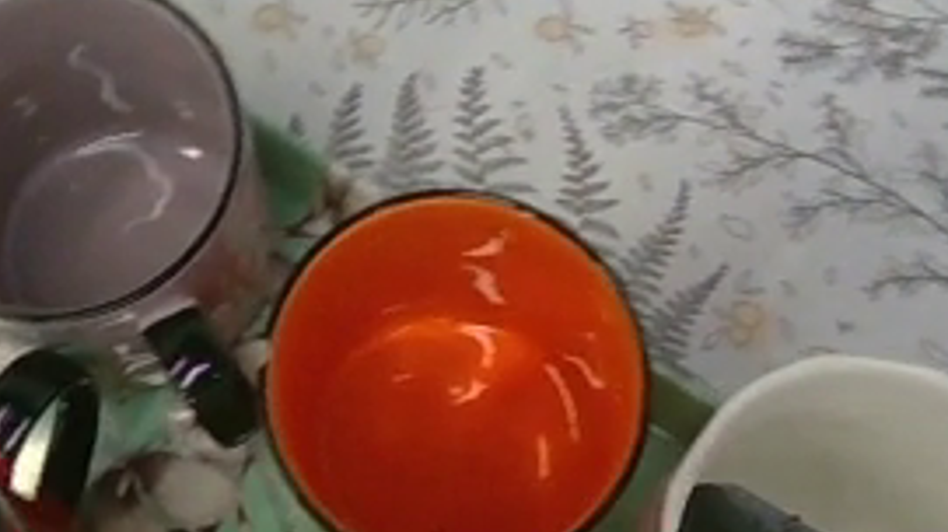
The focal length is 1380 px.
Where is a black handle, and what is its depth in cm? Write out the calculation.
Location: (183, 341)
Endpoints: (166, 315), (247, 437)
Apparent size = sqrt((247 - 166)^2 + (437 - 315)^2) = 146 px
Physical size ≈ 3.4 cm
Distance = focal length * physical size / apparent size = 1380 * 3.4 / 146 = 32.1 cm
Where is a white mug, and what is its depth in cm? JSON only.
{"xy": [890, 456], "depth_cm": 28.6}
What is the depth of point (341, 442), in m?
0.372
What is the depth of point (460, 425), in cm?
38.4
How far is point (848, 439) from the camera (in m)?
0.287
